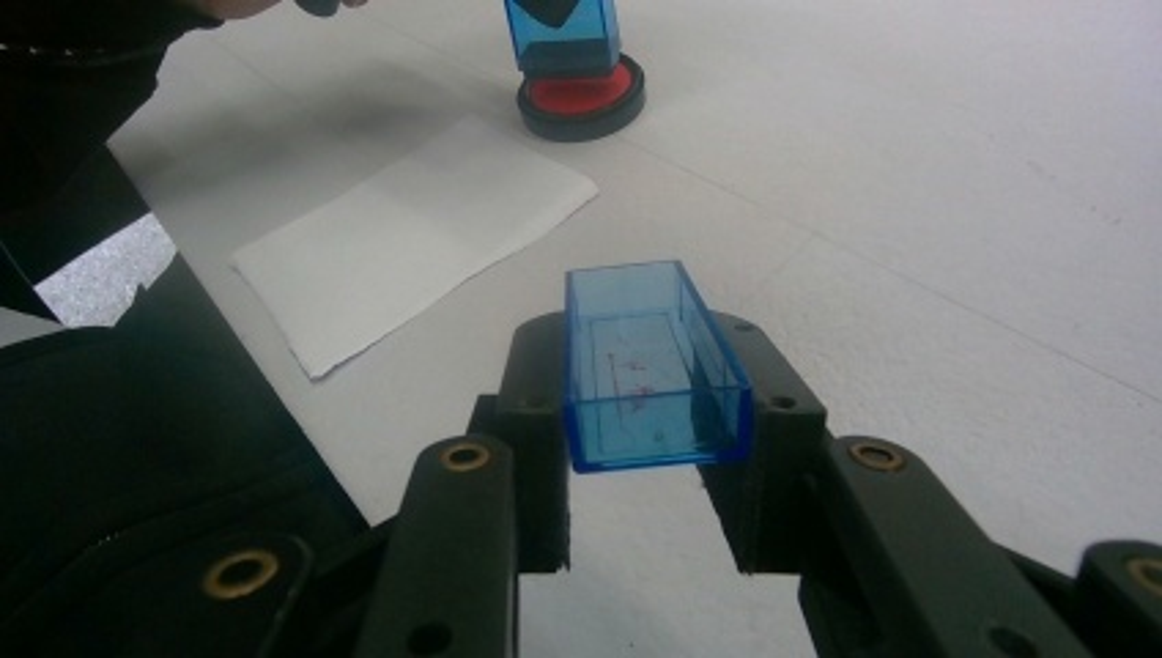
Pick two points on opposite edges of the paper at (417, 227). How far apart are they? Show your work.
Real size: about 14.8 cm
Opposite edges: (274, 317), (535, 154)
Size in pixels = sqrt((535 - 274)^2 + (317 - 154)^2) = 308 px
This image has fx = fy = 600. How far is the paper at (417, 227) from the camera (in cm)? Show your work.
Depth = focal length * real size / size in pixels = 600 * 14.8 / 308 = 28.8 cm
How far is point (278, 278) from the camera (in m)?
0.28
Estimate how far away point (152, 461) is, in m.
0.23
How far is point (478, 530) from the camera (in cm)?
6.0
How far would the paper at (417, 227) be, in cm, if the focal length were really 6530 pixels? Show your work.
Depth = focal length * real size / size in pixels = 6530 * 14.8 / 308 = 313.8 cm
